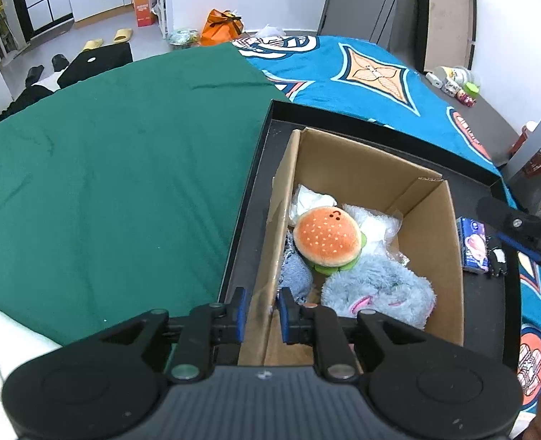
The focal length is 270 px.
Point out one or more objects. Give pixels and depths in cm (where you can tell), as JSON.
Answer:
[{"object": "fluffy blue plush", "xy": [377, 288], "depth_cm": 17.3}, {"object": "blue patterned blanket", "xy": [374, 77], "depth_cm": 43.7}, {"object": "black tray", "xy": [266, 142]}, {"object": "plush hamburger", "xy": [327, 237], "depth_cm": 19.5}, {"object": "green sheet", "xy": [123, 170], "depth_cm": 28.0}, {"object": "cardboard box", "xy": [428, 220], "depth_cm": 21.5}]

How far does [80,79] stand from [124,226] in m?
0.870

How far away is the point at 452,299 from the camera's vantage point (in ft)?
0.518

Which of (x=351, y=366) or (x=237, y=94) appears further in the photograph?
(x=237, y=94)

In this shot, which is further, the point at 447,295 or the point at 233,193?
the point at 233,193

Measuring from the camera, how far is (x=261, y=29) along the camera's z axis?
114.2 cm

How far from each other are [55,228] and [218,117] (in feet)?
0.827

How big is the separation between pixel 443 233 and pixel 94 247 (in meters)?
0.329

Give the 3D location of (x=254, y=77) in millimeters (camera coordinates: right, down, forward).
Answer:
(-25, -229, 385)

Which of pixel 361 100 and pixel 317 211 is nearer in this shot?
pixel 317 211

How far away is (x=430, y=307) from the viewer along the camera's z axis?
16.2cm

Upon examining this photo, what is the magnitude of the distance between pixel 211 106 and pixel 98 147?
0.166 meters

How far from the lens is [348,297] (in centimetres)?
17.5

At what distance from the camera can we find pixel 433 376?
0.049 meters

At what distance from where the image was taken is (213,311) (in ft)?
0.314

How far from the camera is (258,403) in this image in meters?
0.047

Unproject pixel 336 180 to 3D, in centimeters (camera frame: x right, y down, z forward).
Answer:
(5.9, -3.6, 23.4)

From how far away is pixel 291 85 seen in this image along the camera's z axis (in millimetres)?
390
